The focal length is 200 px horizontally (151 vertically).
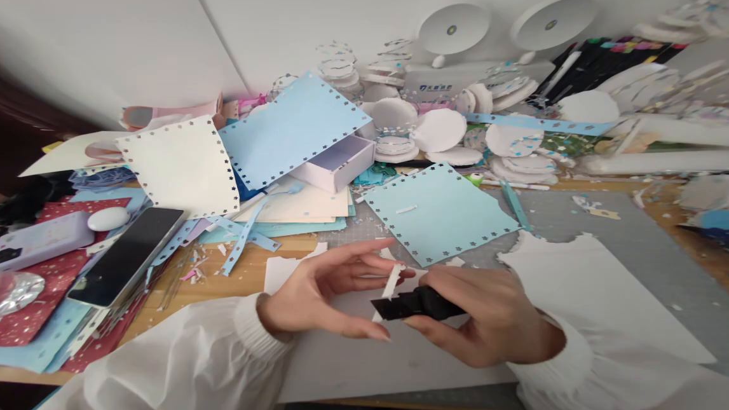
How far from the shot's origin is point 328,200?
29.4cm

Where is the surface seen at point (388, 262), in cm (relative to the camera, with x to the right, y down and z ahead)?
(2.2, 7.2, 19.9)

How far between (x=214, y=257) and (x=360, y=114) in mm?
320

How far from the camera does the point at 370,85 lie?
0.356 metres

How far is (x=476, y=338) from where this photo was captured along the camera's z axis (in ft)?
0.513

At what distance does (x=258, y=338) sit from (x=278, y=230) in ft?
0.512

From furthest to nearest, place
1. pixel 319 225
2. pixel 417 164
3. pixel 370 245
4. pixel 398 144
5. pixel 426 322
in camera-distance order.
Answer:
pixel 417 164, pixel 398 144, pixel 319 225, pixel 370 245, pixel 426 322

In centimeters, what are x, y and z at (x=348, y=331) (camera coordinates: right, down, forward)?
(-1.2, 11.6, 14.1)

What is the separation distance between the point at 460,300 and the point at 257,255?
0.236 metres

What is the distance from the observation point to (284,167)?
0.266 m

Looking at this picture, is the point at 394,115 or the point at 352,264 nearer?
the point at 352,264

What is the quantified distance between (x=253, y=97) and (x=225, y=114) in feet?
0.255

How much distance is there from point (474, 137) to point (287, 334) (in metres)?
0.443

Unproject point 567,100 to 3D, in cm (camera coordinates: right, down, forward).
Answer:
(29.0, -20.1, 32.8)

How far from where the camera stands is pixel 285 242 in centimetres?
27.2

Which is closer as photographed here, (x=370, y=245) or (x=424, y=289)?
(x=424, y=289)

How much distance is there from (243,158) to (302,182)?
99 millimetres

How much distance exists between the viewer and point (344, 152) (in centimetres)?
32.4

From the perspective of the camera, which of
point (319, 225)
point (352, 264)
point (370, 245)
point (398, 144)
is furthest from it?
point (398, 144)

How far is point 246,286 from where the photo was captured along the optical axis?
23.3 centimetres

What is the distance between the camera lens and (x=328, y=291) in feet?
0.668

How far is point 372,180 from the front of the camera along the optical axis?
334 mm

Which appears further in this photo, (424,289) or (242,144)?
(242,144)
